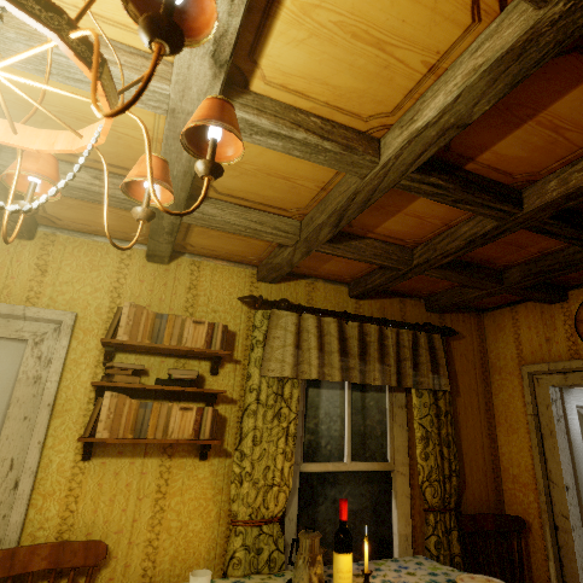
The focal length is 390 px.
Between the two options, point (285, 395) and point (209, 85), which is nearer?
point (209, 85)

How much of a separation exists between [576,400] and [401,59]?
3.38 metres

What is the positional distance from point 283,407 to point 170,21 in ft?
8.25

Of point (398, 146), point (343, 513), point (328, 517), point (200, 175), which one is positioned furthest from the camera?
point (328, 517)

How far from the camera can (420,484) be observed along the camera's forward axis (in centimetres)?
306

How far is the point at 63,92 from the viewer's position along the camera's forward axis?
844 mm

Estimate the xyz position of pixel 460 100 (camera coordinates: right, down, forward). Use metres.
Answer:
(0.56, -0.63, 1.22)

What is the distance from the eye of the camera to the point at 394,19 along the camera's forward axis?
3.61ft

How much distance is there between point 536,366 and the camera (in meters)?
3.30

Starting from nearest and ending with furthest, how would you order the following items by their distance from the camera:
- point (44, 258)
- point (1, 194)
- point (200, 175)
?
point (200, 175) < point (1, 194) < point (44, 258)

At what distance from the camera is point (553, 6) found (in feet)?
2.98

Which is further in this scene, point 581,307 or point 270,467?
point 581,307

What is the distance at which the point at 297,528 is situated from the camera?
9.28ft

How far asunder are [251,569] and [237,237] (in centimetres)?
209

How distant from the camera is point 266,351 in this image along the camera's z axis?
9.11ft

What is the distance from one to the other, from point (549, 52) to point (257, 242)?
196cm

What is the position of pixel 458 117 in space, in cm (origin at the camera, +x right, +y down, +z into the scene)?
(58, -61, 129)

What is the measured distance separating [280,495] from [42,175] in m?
2.33

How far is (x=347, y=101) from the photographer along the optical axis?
1419 millimetres

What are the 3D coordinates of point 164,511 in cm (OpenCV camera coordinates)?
(-78, 136, 251)

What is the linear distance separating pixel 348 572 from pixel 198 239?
2206mm

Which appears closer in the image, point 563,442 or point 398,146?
point 398,146

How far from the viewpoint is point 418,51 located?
1.19 m
